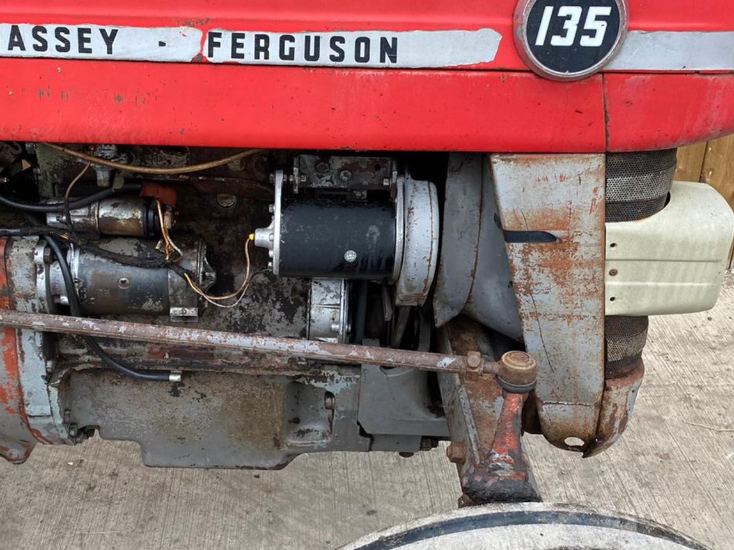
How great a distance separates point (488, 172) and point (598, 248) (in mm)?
226

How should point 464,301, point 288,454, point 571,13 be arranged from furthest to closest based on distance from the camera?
point 288,454, point 464,301, point 571,13

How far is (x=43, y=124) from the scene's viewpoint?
1547mm

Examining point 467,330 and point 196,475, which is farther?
point 196,475

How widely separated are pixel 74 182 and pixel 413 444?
0.92 m

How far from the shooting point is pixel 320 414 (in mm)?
2160

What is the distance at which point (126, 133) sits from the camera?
1552mm

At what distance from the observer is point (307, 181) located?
1751mm

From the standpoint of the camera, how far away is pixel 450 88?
1550 millimetres

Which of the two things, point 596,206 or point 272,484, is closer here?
point 596,206

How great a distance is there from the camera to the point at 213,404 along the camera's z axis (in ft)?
6.85

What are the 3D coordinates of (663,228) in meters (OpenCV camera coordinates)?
(0.50, -0.08, 1.69)

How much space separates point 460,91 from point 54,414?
3.50 feet

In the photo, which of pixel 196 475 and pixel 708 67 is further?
pixel 196 475

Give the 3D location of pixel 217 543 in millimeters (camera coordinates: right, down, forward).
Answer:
(-373, 672, 2409)

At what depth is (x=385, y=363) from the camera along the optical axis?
171 cm

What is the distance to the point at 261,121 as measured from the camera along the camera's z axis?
61.4 inches

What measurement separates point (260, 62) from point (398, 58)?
8.5 inches

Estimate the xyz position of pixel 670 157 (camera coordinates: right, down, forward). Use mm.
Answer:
(515, -200, 1695)

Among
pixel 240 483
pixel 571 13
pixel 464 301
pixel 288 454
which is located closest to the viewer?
pixel 571 13

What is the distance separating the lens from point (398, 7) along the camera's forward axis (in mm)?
1501

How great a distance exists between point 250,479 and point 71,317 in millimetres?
1066

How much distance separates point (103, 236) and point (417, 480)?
48.2 inches
